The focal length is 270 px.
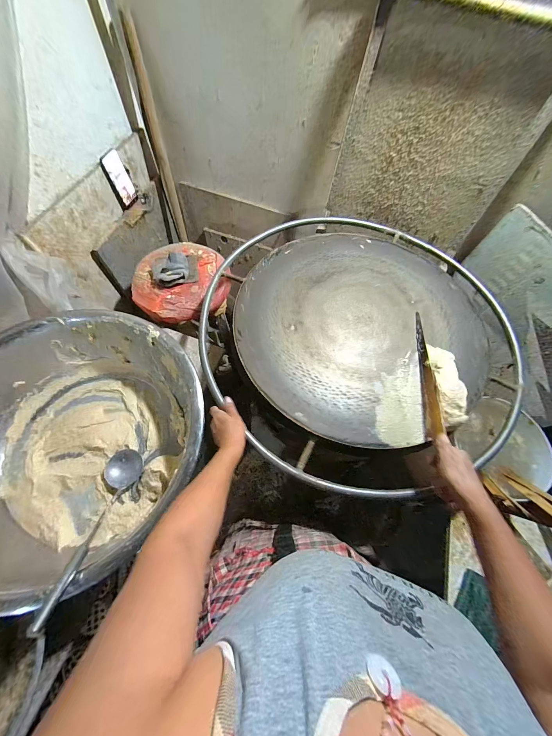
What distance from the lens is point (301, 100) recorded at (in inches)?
31.15

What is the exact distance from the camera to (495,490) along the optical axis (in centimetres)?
67.4

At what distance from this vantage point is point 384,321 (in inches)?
27.52

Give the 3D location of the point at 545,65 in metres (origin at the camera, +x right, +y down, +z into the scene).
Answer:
(0.584, -0.656, 0.592)

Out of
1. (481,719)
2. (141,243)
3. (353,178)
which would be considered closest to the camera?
(481,719)

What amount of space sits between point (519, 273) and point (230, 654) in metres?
1.12

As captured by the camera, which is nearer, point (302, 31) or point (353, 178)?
point (302, 31)

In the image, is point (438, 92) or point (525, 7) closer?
point (525, 7)

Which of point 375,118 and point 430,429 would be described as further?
point 375,118

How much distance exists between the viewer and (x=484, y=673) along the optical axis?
0.21 meters

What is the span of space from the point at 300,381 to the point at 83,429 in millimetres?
600

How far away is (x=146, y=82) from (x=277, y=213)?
55.2 cm

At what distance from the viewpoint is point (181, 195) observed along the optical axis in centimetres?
113.4

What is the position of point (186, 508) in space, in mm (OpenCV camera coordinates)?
(-117, 183, 357)

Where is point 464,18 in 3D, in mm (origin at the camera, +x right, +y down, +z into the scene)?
(399, -741, 580)

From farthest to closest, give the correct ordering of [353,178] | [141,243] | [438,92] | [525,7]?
[141,243], [353,178], [438,92], [525,7]

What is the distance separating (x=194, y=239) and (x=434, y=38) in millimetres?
993

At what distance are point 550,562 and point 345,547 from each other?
59.9 centimetres

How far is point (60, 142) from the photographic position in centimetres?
75.3

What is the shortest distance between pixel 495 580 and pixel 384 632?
0.816 ft

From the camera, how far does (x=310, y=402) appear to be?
0.60m

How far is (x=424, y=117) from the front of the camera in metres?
0.73

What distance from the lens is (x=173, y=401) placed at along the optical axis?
78.2cm
